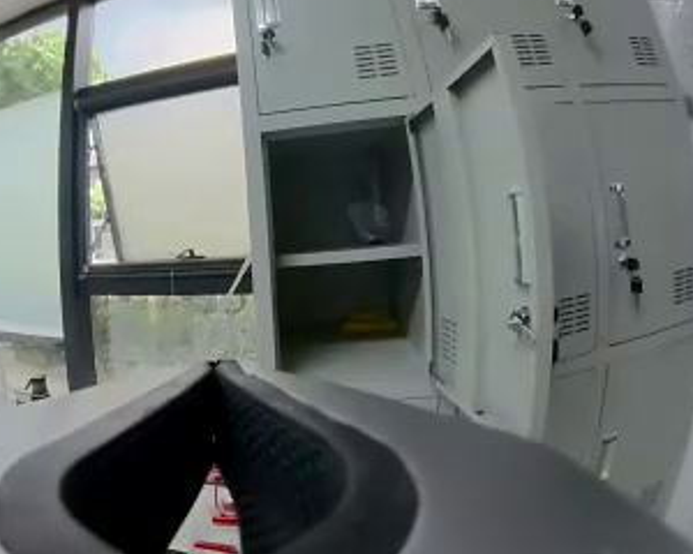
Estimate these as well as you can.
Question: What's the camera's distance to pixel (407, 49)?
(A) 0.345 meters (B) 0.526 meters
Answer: B

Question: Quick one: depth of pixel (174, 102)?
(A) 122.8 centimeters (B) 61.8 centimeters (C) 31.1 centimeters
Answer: A

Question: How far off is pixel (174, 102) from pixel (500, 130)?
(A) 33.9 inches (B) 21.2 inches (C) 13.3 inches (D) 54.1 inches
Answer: D

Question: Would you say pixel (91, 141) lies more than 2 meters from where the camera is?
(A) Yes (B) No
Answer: B

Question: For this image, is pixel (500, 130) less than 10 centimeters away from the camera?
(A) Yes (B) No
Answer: B

